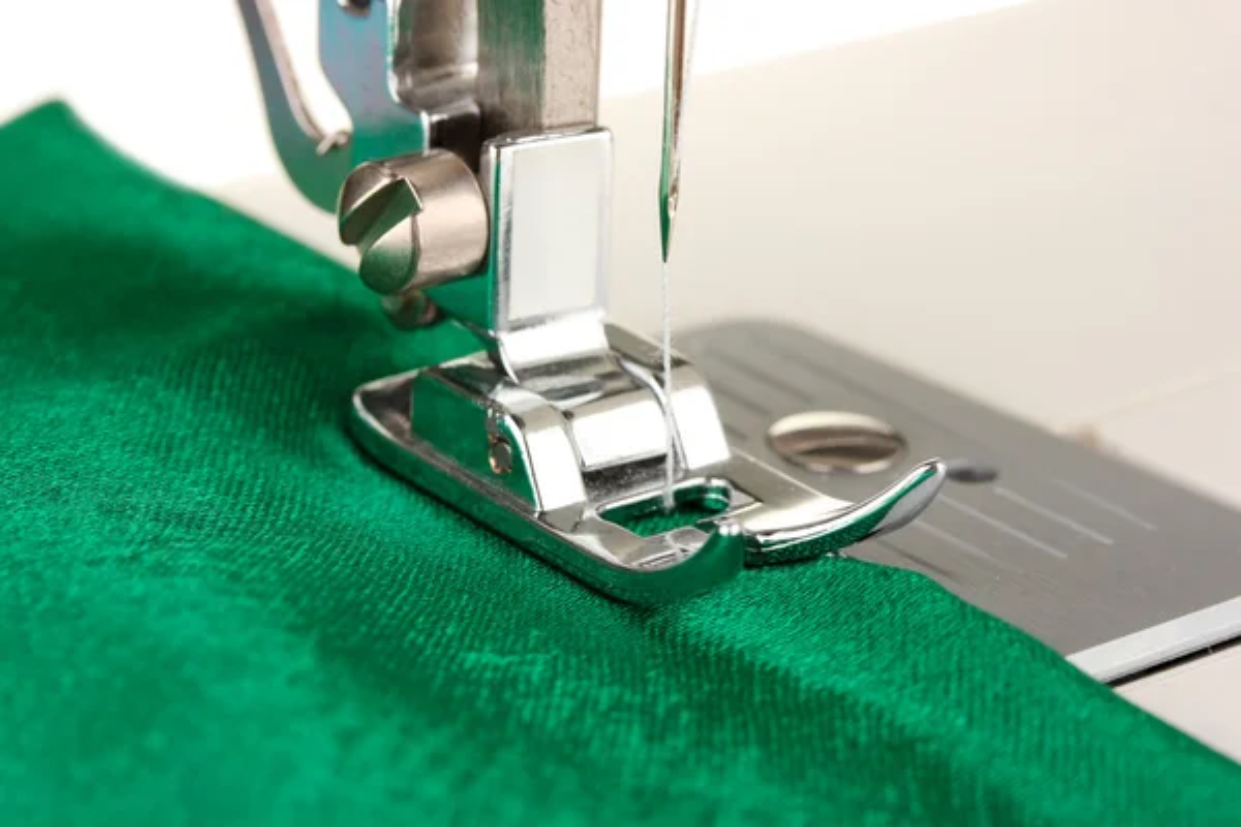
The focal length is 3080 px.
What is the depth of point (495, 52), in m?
0.17
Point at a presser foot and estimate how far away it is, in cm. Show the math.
Location: (611, 474)
Edges: (354, 412), (904, 524)
Apparent size = sqrt((904 - 354)^2 + (524 - 412)^2) = 561 px
Physical size: about 3.1 cm
Depth = focal length * physical size / apparent size = 3080 * 3.1 / 561 = 17.0 cm
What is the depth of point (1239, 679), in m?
0.16
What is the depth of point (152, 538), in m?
0.16
